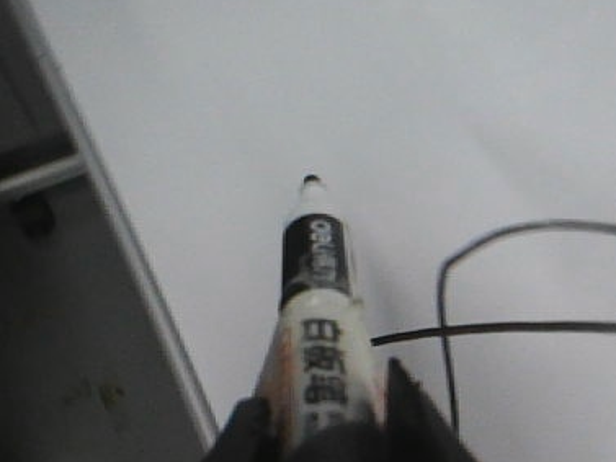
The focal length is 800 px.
<question>Guess how far the surface at x=296, y=293 is from the lens.
[A] 8.6 cm
[B] 5.3 cm
[C] 14.1 cm</question>
<answer>[C] 14.1 cm</answer>
<question>Say the depth of the surface at x=512, y=56.
[A] 41.4 cm
[B] 24.8 cm</question>
<answer>[B] 24.8 cm</answer>
<question>What's the z-distance of the surface at x=355, y=178 from the camera?
[A] 44.9 cm
[B] 30.5 cm</question>
<answer>[B] 30.5 cm</answer>
<question>is the camera less than 50 cm away from the surface at x=548, y=306
[A] Yes
[B] No</question>
<answer>[A] Yes</answer>
